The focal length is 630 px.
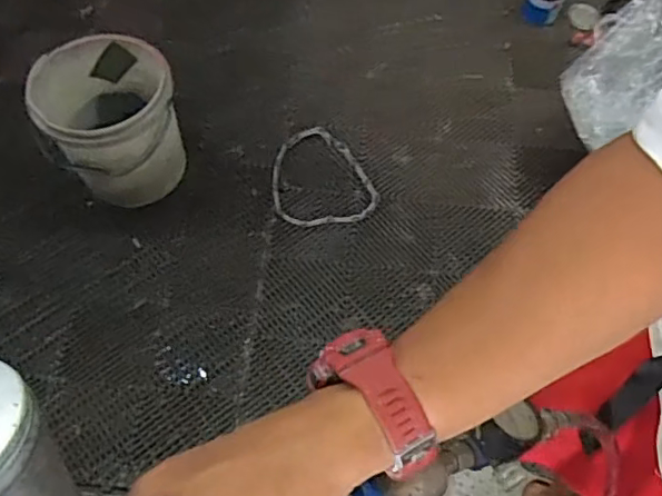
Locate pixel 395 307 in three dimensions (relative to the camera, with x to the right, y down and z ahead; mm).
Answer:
(151, 139, 1478)

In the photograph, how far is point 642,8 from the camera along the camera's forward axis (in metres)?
1.373

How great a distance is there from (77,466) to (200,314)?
0.394 metres

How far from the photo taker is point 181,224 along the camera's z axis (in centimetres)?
155.1

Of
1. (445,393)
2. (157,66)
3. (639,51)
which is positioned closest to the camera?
(445,393)

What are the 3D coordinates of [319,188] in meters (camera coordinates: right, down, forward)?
(-0.028, -0.152, 1.616)

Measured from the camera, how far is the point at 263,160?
5.372 ft

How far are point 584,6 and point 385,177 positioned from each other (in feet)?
2.845

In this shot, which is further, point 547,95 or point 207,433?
point 547,95

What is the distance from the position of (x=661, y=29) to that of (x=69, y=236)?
1.419m

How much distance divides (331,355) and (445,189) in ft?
4.404

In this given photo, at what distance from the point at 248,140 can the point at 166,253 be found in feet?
1.214

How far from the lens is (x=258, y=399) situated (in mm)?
1369

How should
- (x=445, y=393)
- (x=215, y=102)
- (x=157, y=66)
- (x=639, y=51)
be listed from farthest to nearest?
(x=215, y=102)
(x=157, y=66)
(x=639, y=51)
(x=445, y=393)

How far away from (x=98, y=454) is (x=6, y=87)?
1.076 meters

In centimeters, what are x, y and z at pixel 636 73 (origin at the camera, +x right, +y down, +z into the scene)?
(64.1, -36.5, 131.4)

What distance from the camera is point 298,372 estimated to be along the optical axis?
1391mm

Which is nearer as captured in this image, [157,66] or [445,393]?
[445,393]

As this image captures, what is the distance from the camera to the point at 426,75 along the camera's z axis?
1.823 meters

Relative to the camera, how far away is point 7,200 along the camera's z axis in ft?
5.033

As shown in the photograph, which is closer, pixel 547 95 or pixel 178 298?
pixel 178 298

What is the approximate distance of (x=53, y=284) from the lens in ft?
4.900

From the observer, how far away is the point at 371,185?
1612 millimetres
